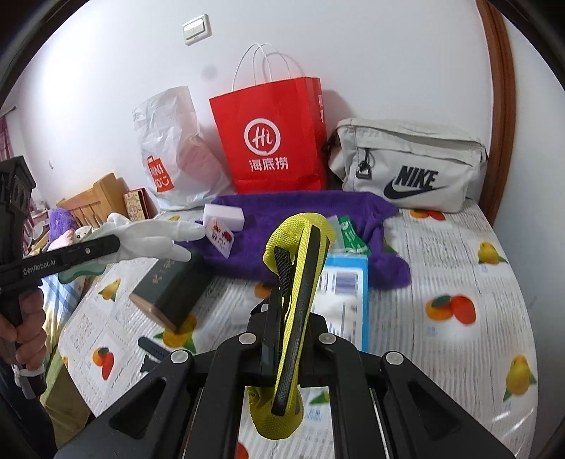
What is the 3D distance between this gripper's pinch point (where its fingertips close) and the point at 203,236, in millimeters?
145

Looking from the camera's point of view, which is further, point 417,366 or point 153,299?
point 153,299

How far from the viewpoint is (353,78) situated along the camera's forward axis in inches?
15.41

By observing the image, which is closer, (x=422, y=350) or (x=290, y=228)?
(x=290, y=228)

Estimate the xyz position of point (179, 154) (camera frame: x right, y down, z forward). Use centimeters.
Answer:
(-24.8, -19.7, 43.2)

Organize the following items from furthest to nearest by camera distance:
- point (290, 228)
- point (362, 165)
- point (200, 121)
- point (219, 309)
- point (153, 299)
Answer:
1. point (200, 121)
2. point (362, 165)
3. point (219, 309)
4. point (153, 299)
5. point (290, 228)

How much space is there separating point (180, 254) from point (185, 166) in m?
0.326

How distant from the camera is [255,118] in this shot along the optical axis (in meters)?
0.402

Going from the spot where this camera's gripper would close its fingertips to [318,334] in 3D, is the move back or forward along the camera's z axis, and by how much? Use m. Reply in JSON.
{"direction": "back", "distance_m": 0.048}

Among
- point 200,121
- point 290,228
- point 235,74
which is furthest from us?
point 200,121

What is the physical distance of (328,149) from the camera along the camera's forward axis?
479 millimetres

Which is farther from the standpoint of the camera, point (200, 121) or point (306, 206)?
point (200, 121)

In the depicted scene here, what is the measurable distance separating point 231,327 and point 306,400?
14.0cm

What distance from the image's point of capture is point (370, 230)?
1.077 feet

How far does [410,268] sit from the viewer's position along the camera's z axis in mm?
297

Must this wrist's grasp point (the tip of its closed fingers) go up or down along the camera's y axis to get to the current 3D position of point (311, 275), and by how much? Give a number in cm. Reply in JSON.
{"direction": "up", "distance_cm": 2.3}

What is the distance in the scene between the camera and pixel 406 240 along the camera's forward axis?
34.5 centimetres

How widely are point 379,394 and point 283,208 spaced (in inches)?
16.93

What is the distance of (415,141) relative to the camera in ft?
1.123

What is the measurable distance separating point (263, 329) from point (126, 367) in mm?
313

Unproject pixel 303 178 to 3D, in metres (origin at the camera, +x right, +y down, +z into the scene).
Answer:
(0.036, -0.136, 0.465)

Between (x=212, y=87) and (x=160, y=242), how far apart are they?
0.522 meters

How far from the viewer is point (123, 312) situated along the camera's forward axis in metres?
0.304

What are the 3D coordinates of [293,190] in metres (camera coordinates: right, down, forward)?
(0.016, -0.115, 0.489)

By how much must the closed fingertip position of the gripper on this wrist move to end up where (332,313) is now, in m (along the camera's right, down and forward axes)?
(0.044, 0.036, 0.076)

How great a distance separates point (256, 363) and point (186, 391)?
1.06 inches

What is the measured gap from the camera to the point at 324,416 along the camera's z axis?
16.7 centimetres
